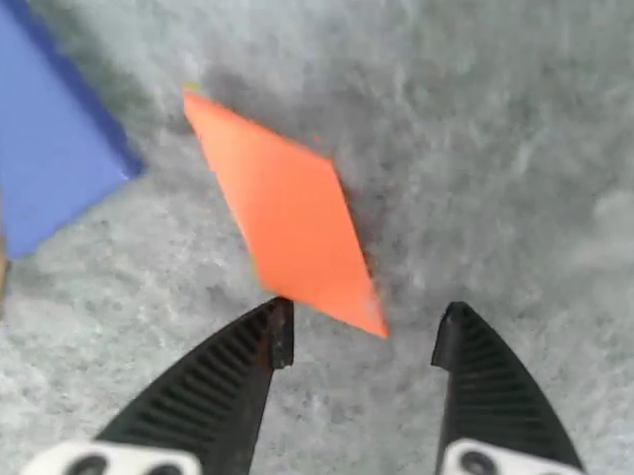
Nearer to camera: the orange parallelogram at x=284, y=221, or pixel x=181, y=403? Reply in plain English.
Of the orange parallelogram at x=284, y=221 and pixel x=181, y=403, the shallower in depth is pixel x=181, y=403.
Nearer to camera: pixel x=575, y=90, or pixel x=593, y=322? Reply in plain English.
Of pixel x=575, y=90 and pixel x=593, y=322, the shallower in depth is pixel x=575, y=90.
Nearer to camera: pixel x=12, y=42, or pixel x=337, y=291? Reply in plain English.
Of pixel x=12, y=42 and pixel x=337, y=291, the shallower in depth is pixel x=12, y=42.
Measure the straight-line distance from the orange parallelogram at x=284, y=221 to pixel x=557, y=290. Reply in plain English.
The distance separating the orange parallelogram at x=284, y=221 and pixel x=557, y=290 is roughly 3.0 inches.
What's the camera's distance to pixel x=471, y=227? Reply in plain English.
Relative to the camera, pixel x=471, y=227 sits at a depth of 4.7 inches.
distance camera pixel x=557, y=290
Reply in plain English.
The z-distance from the camera to pixel x=557, y=290 is 5.0 inches.
